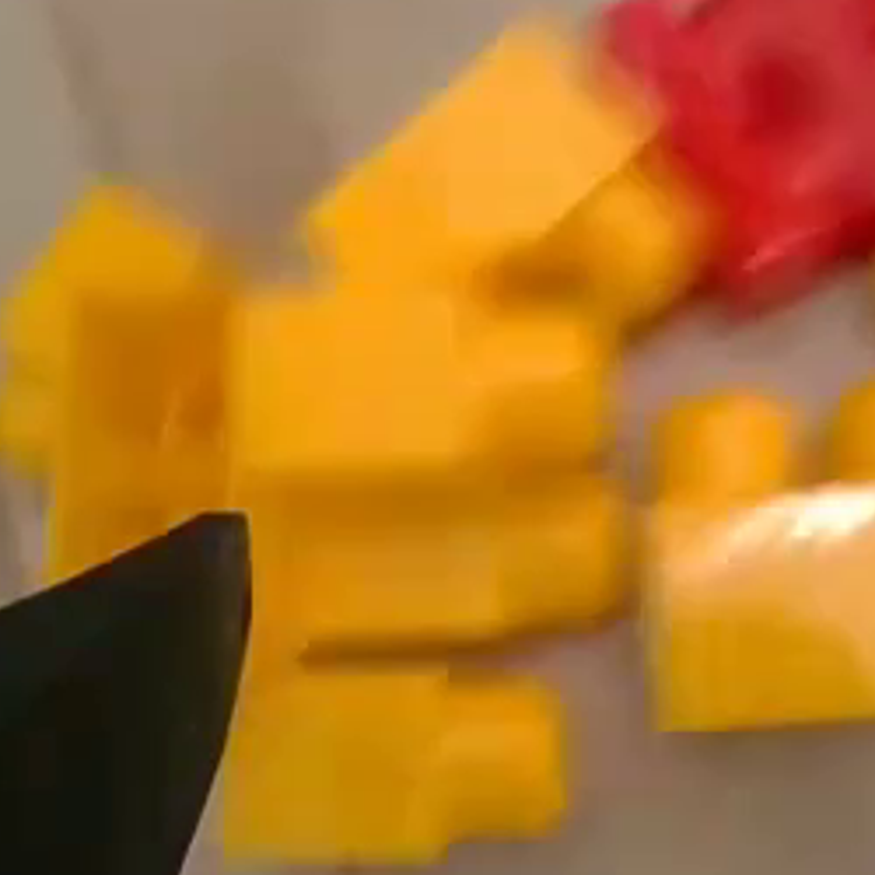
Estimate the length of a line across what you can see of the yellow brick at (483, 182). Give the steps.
True span ≈ 3.6 cm
Opposite edges: (420, 112), (537, 242)
Span in pixels = √((537 - 420)² + (242 - 112)²) = 175 px
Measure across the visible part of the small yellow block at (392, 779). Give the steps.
True span ≈ 3.1 cm
Opposite edges: (392, 670), (392, 862)
Span in pixels = 862 - 670 = 192 px
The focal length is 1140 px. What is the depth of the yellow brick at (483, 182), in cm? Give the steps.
Distance = focal length · true span / span in pixels = 1140 · 3.6 / 175 = 23.5 cm
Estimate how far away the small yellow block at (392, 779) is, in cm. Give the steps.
Distance = focal length · true span / span in pixels = 1140 · 3.1 / 192 = 18.4 cm
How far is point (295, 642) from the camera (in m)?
0.195
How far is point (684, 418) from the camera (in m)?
0.204
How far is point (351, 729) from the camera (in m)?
0.193
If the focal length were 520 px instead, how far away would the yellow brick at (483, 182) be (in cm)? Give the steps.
Distance = focal length · true span / span in pixels = 520 · 3.6 / 175 = 10.7 cm
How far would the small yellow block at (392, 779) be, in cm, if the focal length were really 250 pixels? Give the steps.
Distance = focal length · true span / span in pixels = 250 · 3.1 / 192 = 4.0 cm
